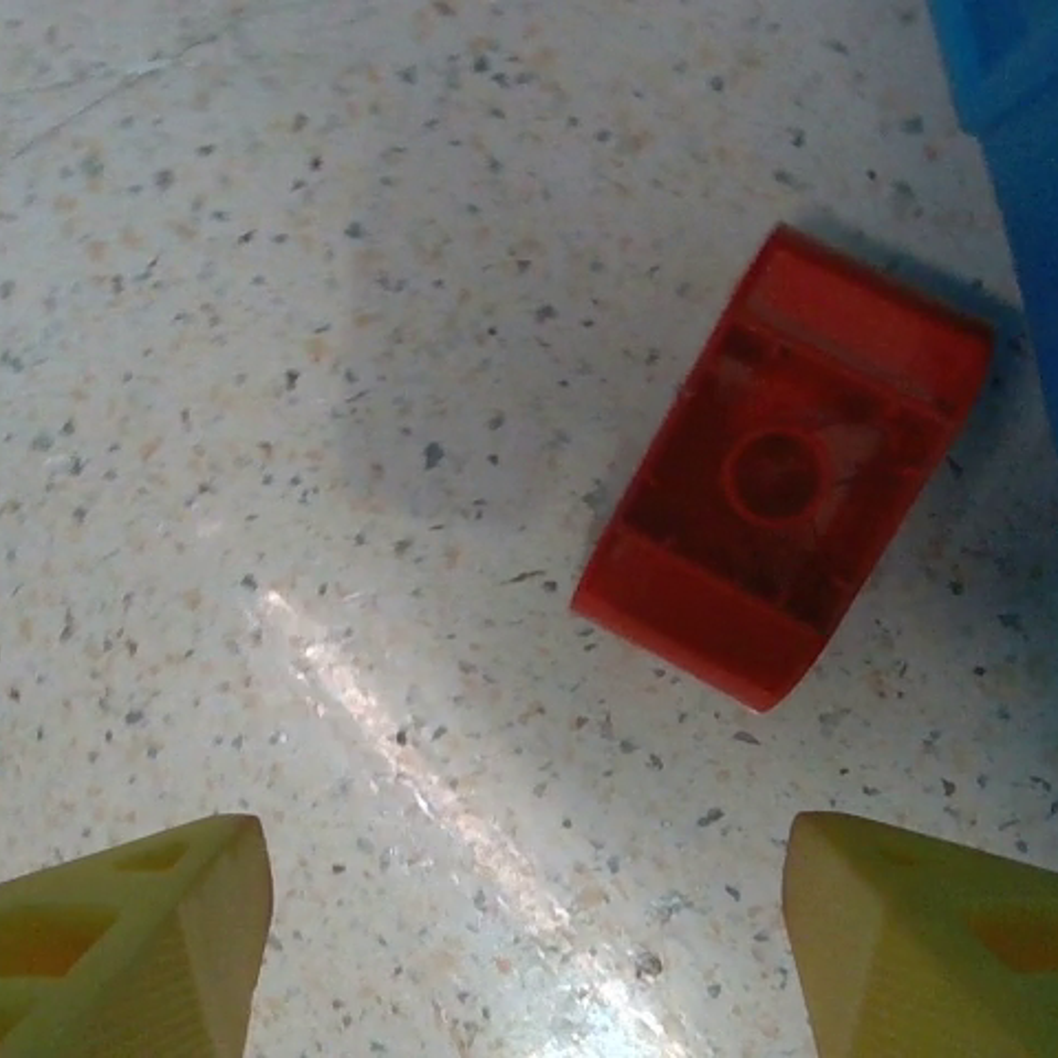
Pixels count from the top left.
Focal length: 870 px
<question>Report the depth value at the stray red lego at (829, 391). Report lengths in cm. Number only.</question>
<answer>10.9</answer>
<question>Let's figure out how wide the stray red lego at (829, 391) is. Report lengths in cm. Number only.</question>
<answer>3.2</answer>
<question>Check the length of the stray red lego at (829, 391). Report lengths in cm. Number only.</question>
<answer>5.6</answer>
